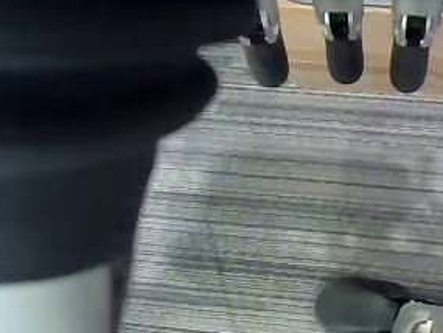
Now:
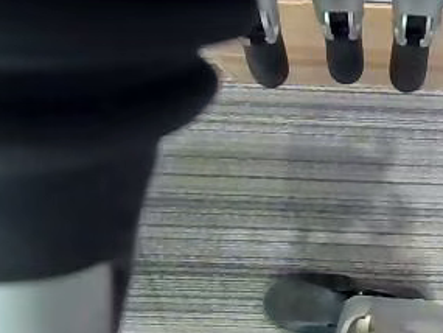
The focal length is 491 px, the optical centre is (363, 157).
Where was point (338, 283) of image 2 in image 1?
[389, 290]
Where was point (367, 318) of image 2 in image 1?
[428, 323]
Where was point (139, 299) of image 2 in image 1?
[197, 293]
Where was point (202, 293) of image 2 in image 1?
[257, 291]
